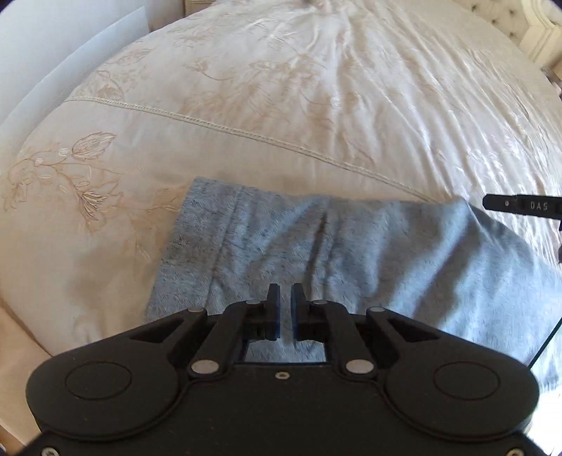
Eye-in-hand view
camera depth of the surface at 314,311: 102 millimeters
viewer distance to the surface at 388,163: 236 millimeters
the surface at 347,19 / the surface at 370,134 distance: 368 millimeters
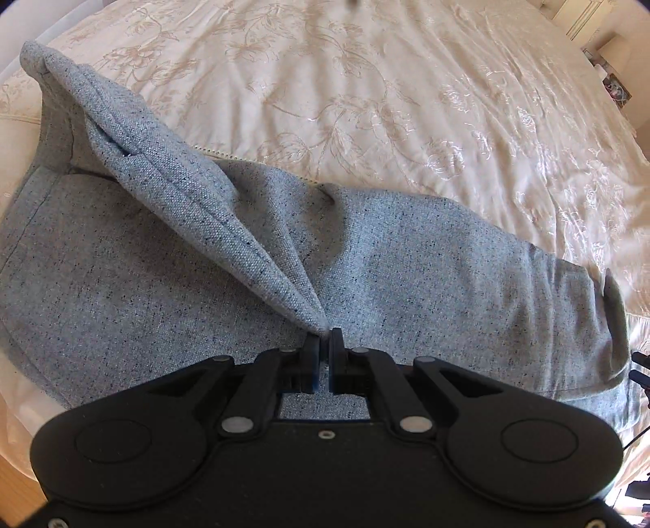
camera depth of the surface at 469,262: 239 millimeters
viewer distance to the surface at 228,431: 56 millimeters
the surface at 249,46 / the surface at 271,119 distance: 152 millimeters
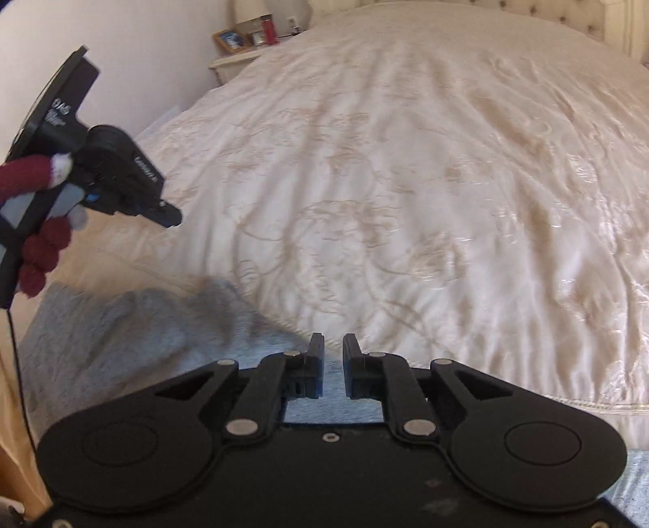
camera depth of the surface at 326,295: 242 millimeters
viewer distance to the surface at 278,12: 1366 millimeters
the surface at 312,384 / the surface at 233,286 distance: 190 millimeters
